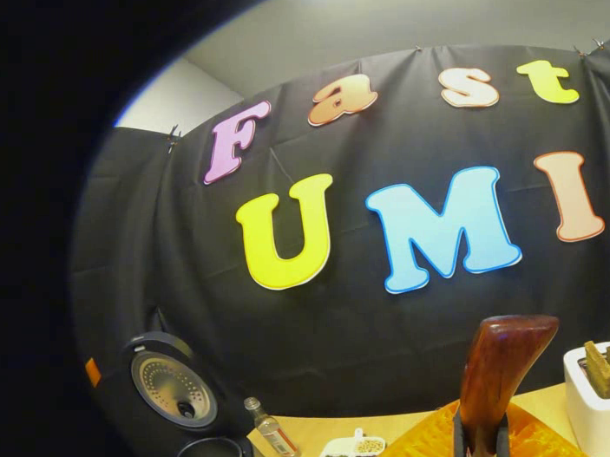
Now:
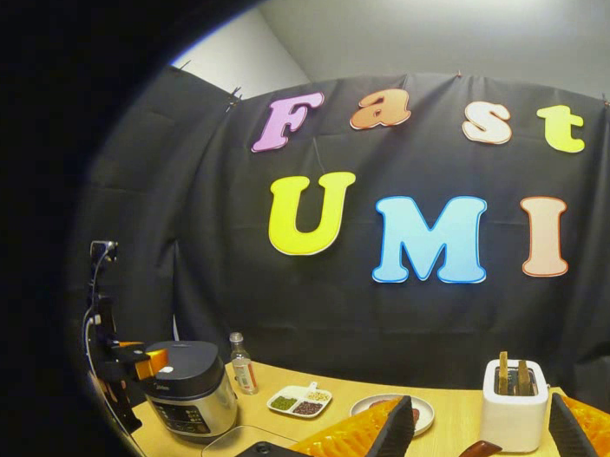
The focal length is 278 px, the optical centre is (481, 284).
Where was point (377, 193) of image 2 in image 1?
[363, 190]
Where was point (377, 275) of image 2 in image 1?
[392, 285]
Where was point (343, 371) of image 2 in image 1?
[386, 406]
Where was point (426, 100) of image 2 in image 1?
[390, 78]
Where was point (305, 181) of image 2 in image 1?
[273, 199]
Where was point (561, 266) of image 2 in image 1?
[598, 224]
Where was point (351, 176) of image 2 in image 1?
[326, 178]
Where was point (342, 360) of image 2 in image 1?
[381, 391]
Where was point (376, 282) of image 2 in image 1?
[392, 294]
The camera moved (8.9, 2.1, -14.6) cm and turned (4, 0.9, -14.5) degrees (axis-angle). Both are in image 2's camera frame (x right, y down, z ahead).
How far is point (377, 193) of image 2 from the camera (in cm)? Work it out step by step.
Match in image 1: (363, 190)
Lens distortion: too large to triangulate
Depth by eye ≈ 81.6 cm
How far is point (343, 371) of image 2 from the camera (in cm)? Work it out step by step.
Match in image 1: (386, 406)
Lens distortion: too large to triangulate
Depth by eye ≈ 80.8 cm
